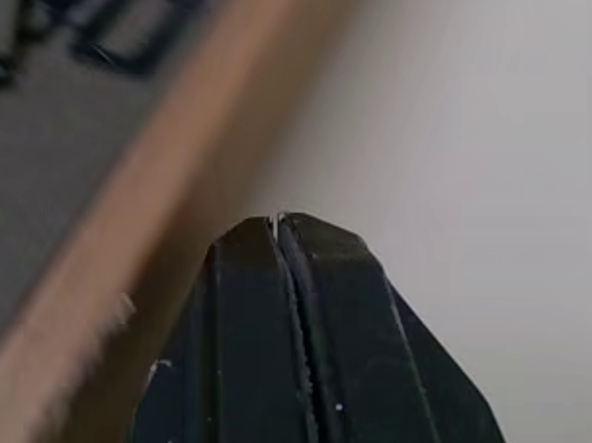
<question>Is the spot at pixel column 366, row 61 further back in the scene than the spot at pixel column 454, row 242? Yes or no?</question>
<answer>Yes.</answer>
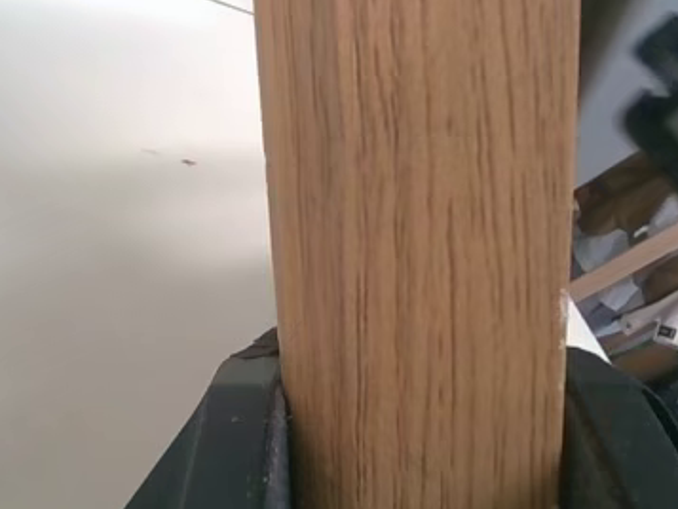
<question>Is the spot at pixel column 483, row 489 further back in the scene than the spot at pixel column 169, row 175? Yes or no?</question>
<answer>No.</answer>
